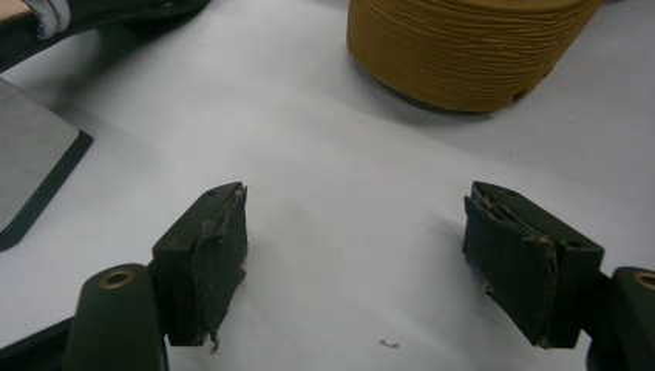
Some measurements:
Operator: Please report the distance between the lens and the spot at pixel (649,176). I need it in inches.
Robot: 4.7 inches.
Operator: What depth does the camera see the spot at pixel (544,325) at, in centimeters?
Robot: 6.4 centimeters.
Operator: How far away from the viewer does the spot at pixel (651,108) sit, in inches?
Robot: 5.4 inches.
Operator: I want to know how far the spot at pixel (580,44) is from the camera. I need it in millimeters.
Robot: 161 millimeters.
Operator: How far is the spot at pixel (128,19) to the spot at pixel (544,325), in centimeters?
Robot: 18.8 centimeters.
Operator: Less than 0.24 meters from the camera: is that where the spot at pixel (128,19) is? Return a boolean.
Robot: True
